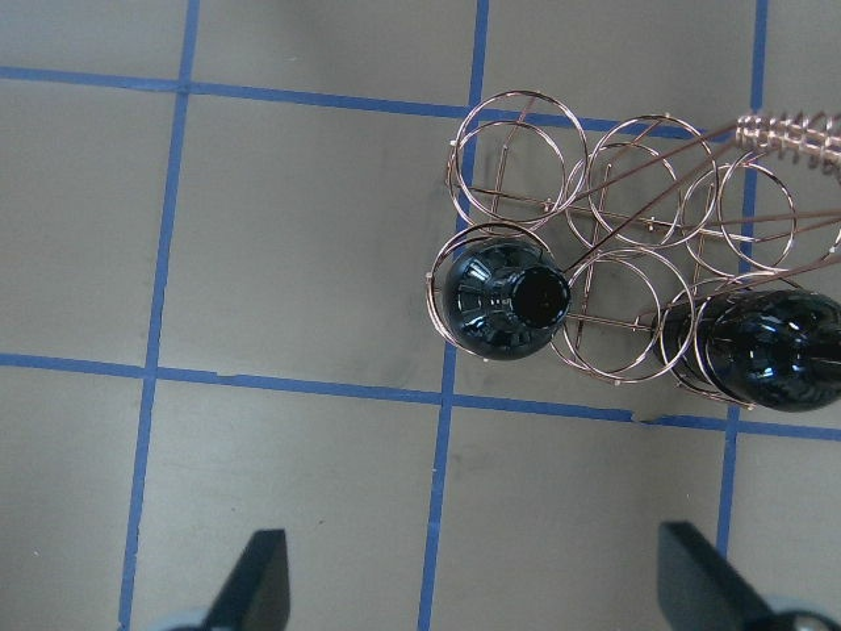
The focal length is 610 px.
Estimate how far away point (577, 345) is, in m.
0.501
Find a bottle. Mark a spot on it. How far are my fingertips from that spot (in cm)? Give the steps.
Where the fingertips would meet: pixel (469, 539), depth ≈ 16.0 cm
Bottle: pixel (506, 289), depth ≈ 25.8 cm
Forward = object depth − fingertip depth = 25.8 − 16.0 = 9.8 cm
Right of the fingertips ≈ 2.2 cm
Down from the fingertips ≈ -6.9 cm
Straight-line distance = √(forward² + right² + down²) = √(9.8² + 2.2² + (-6.9)²) = 12.2 cm
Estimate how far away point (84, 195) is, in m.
0.503
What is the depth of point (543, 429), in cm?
50.0
